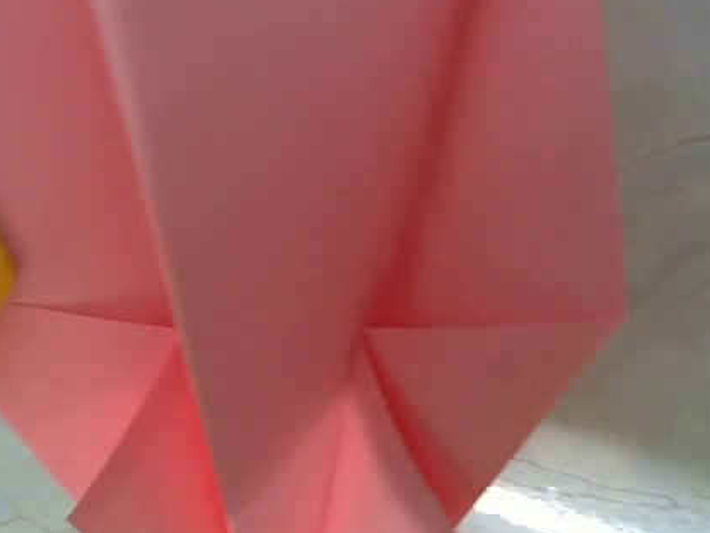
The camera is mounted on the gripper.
Estimate the camera's range to the spot at <198, 169>. Answer in a sentence.
It's about 9.6 cm away.
How far into the scene is the spot at <470, 327>, counting from the camera? Tell me briefly.
11.2 cm.
From this vantage point, how far off is the spot at <320, 65>? Tell me briefly.
Roughly 9.9 cm from the viewpoint.
How much distance separates the camera from the paper plane seen at <261, 255>? Tell me briefly.
About 10.3 cm.
Are the camera and the spot at <478, 229> less than 7.1 cm apart? Answer yes or no.
no
Guess how far the spot at <524, 359> is from the lens. Tell me briefly.
About 11.2 cm.
